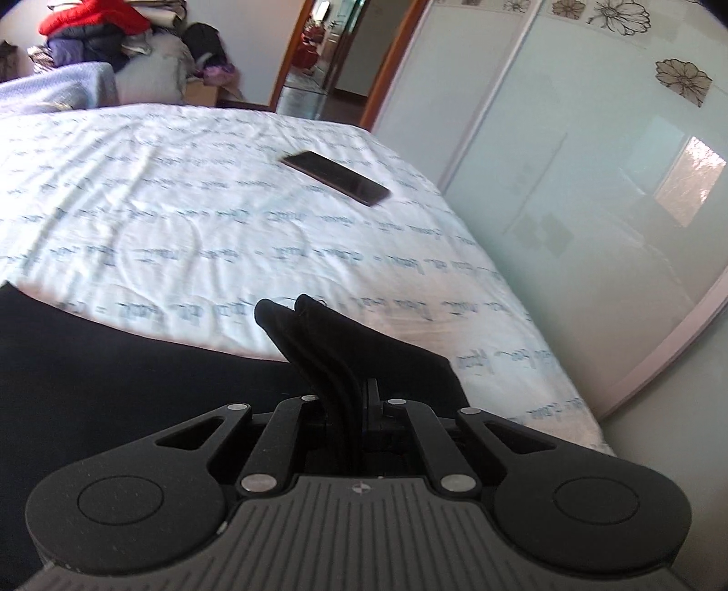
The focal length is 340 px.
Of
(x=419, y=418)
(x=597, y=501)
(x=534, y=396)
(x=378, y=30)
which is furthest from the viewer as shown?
(x=378, y=30)

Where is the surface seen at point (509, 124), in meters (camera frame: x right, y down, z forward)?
(0.384, -0.458, 0.715)

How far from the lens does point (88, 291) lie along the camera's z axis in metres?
0.211

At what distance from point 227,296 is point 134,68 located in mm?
1980

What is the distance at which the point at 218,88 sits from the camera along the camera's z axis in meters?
1.745

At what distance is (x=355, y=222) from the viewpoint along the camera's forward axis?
0.396 metres

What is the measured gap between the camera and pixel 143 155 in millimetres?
365

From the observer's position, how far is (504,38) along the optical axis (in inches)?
26.88

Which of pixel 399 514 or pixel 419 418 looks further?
pixel 419 418

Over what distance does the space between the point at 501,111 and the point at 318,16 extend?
4.054 m

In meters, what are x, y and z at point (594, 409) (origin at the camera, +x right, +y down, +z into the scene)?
(0.447, 0.202, 0.509)

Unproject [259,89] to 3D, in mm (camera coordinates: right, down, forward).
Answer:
(-752, -1606, 2092)

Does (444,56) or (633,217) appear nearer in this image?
(633,217)

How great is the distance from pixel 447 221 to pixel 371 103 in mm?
1262

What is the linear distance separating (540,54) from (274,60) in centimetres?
208.4

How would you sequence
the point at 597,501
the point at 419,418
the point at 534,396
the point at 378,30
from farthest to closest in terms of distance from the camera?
the point at 378,30 → the point at 534,396 → the point at 419,418 → the point at 597,501

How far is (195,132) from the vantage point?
0.458 meters

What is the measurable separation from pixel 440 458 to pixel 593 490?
36 mm

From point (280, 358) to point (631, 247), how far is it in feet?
1.994

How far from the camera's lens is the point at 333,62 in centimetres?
335.9

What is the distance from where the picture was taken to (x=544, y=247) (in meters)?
0.654

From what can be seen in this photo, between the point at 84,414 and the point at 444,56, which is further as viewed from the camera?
the point at 444,56

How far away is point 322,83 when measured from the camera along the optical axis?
11.601 feet
